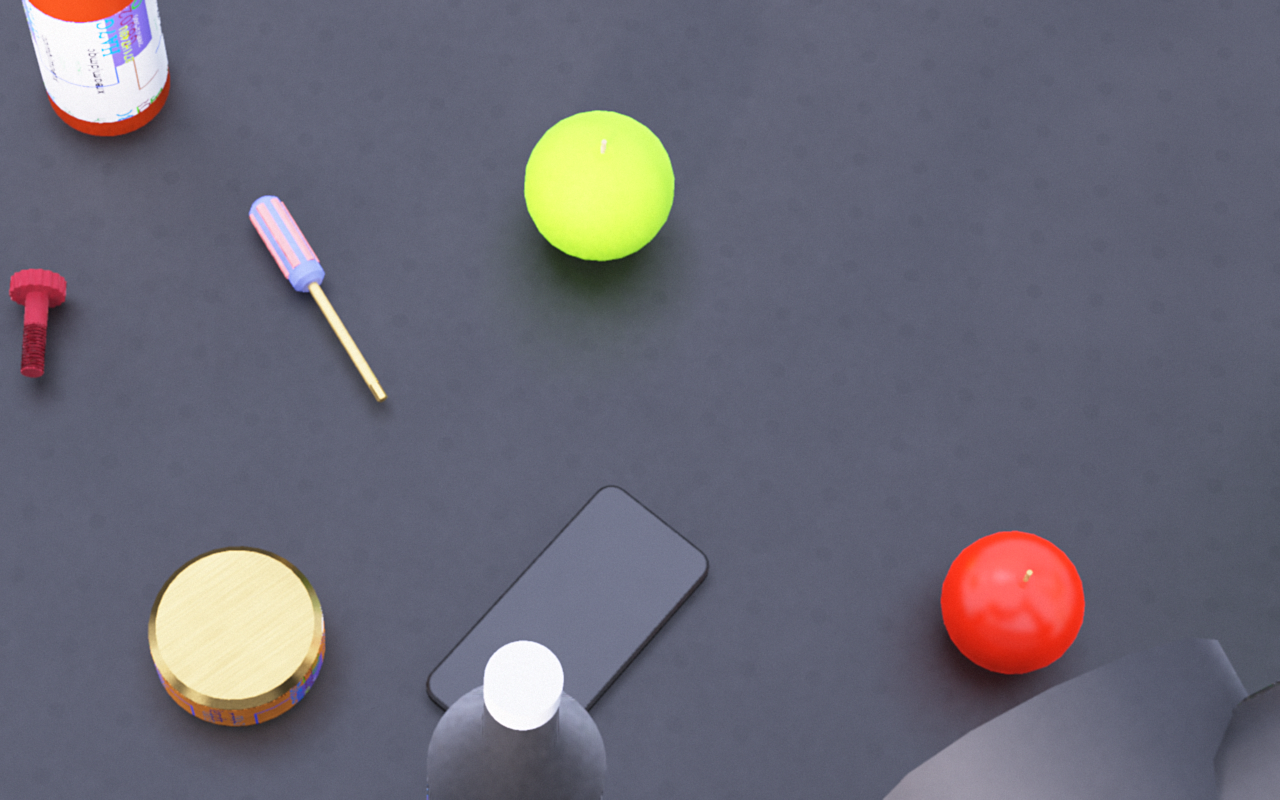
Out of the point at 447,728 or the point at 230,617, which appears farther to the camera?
the point at 230,617

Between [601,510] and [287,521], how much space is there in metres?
0.161

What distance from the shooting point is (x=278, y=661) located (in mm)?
1278

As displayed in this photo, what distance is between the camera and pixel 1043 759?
2.153 ft

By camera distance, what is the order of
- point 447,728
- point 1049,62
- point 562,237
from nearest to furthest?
point 447,728 < point 562,237 < point 1049,62

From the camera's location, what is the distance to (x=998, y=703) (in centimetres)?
133.1

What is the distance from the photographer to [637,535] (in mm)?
1347

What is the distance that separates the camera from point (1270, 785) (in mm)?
647

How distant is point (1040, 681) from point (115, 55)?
57.6 cm

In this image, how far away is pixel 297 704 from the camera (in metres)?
1.306

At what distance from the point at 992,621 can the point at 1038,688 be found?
0.068 m

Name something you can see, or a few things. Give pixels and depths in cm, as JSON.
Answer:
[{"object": "screwdriver", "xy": [304, 272], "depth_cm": 138.5}, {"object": "bolt", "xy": [36, 304], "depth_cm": 136.5}]

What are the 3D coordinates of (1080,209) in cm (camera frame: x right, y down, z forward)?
(24.4, -10.6, 145.3)

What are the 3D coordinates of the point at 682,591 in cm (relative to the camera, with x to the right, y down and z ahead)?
(2.2, 9.8, 133.6)

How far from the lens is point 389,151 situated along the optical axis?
143.9 centimetres

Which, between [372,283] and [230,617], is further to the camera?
[372,283]

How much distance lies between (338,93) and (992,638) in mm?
474

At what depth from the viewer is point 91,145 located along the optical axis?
1.428m
